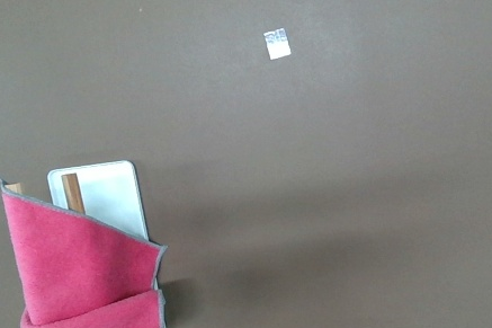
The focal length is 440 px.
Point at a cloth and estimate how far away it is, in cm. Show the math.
Location: (88, 275)
Endpoints: (21, 284), (159, 264)
Size in pixels = √((159 - 21)² + (284 - 264)²) = 139 px
Actual size ≈ 14.5 cm
Distance from the camera = focal length · actual size / size in pixels = 440 · 14.5 / 139 = 45.9 cm
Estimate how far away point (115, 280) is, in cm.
46.2
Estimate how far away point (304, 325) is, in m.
0.552
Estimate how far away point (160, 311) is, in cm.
47.3
